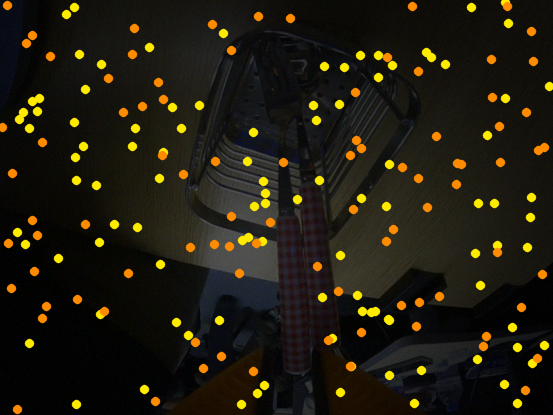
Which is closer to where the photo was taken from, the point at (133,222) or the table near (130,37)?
table near (130,37)
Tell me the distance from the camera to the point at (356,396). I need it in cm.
8.8
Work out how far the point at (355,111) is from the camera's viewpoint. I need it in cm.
19.0
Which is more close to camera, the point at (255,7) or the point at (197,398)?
point at (197,398)
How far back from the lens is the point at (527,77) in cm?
14.8
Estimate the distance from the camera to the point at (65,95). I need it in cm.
19.8
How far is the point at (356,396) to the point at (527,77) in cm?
24.3
